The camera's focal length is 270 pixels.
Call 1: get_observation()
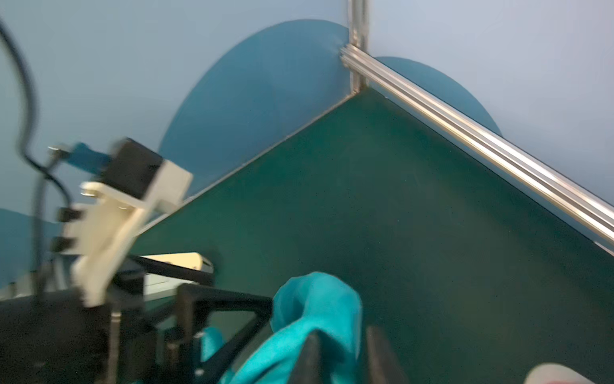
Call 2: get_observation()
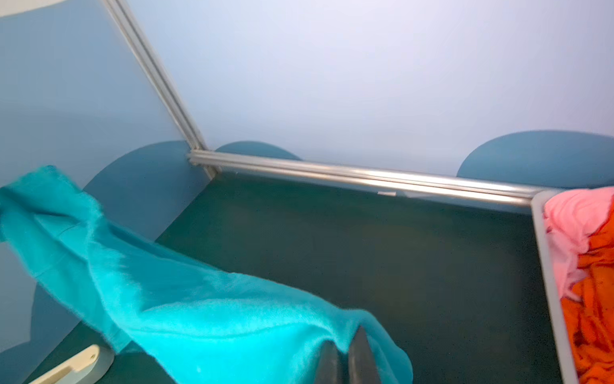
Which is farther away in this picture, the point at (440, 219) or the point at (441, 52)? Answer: the point at (440, 219)
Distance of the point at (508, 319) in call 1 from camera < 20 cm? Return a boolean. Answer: false
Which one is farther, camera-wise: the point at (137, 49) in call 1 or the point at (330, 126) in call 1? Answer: the point at (330, 126) in call 1
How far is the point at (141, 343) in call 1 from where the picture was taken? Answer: 16.3 cm
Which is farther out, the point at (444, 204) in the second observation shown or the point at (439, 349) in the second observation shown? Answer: the point at (444, 204) in the second observation shown
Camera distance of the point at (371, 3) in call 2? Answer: 43.3 cm
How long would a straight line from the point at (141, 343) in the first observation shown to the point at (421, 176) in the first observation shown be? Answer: 49.4 cm
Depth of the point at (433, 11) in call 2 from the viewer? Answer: 40.0 cm
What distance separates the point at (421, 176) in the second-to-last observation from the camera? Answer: 51.9 cm
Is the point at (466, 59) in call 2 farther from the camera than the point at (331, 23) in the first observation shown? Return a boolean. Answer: false
